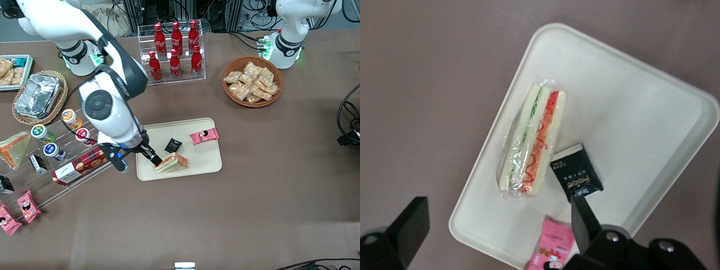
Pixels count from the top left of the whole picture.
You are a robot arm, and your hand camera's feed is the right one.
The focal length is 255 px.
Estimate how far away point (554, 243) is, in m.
0.374
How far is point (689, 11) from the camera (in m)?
0.303
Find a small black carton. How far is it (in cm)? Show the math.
Location: (576, 172)
Edge pixels: (564, 150), (586, 195)
Apparent span = sqrt((586 - 564)^2 + (195 - 150)^2) = 50 px
Actual span: about 6.9 cm
Depth = focal length * actual span / apparent span = 255 * 6.9 / 50 = 35.2 cm
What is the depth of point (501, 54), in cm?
34.5
